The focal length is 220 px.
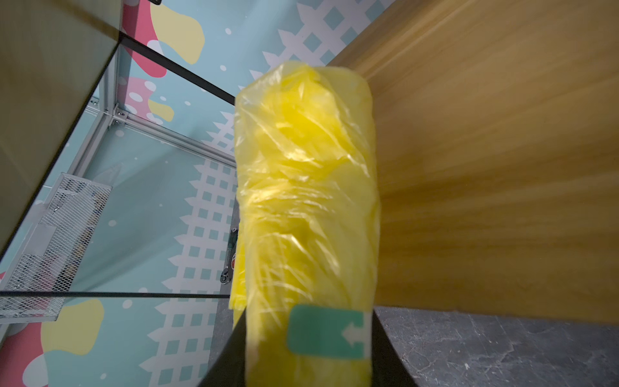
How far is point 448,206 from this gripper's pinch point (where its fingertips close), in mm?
78

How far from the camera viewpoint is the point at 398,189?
0.392ft

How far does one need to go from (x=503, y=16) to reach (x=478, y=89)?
0.036m

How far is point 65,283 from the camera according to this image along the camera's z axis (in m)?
0.408

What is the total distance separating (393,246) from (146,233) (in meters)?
0.727

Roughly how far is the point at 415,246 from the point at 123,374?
75.3 centimetres

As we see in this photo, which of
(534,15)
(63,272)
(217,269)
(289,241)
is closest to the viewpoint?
(289,241)

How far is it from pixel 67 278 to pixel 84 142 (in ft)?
1.122

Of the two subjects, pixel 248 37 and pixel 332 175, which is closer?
pixel 332 175

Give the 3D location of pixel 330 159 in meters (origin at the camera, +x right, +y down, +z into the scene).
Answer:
(0.009, -0.009, 0.074)

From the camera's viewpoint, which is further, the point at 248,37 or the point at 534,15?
the point at 248,37

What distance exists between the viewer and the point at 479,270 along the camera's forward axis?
0.277 feet

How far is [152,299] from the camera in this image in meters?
0.594

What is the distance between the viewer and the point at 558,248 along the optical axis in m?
0.071

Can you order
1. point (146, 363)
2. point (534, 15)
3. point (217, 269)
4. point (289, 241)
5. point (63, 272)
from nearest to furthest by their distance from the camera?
point (289, 241) < point (534, 15) < point (63, 272) < point (146, 363) < point (217, 269)

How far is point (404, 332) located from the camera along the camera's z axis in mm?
255

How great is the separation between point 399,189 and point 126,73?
71.4cm

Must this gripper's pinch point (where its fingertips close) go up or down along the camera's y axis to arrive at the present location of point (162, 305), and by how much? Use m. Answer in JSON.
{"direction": "down", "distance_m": 0.257}

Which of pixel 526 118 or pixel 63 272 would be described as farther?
pixel 63 272

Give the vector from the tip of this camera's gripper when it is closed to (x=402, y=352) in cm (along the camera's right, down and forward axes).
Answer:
(11.3, 12.8, 15.5)

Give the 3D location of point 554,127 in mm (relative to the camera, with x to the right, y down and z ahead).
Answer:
(92, -20, 80)

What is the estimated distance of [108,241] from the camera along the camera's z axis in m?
0.570

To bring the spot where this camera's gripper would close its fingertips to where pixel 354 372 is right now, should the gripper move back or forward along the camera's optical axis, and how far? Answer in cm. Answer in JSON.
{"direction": "back", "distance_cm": 4.0}

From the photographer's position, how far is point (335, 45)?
1.522 feet

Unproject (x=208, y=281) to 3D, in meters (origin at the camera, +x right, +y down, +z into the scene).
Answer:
(-0.311, 0.283, 0.700)

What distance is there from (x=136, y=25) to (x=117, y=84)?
0.189 meters

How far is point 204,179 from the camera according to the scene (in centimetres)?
78.6
